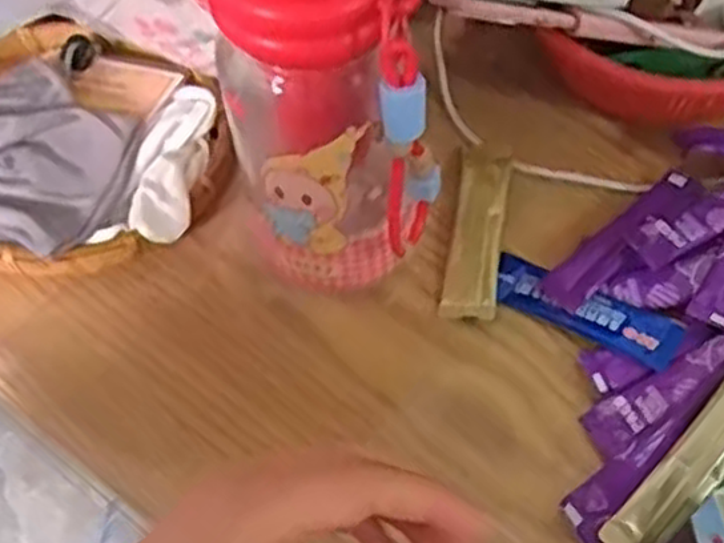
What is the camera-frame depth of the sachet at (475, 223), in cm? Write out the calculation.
Edges: (491, 148), (463, 319)
Actual size across the line of sight ≈ 8.6 cm
Size in pixels = sqrt((491 - 463)^2 + (319 - 148)^2) = 173 px
Focal length ≈ 870 px
Depth = focal length * actual size / size in pixels = 870 * 8.6 / 173 = 43.2 cm
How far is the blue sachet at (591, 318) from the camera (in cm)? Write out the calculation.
Edges: (498, 273), (681, 352)
Actual size across the line of sight ≈ 9.4 cm
Size in pixels = sqrt((681 - 498)^2 + (352 - 273)^2) = 199 px
Depth = focal length * actual size / size in pixels = 870 * 9.4 / 199 = 41.1 cm
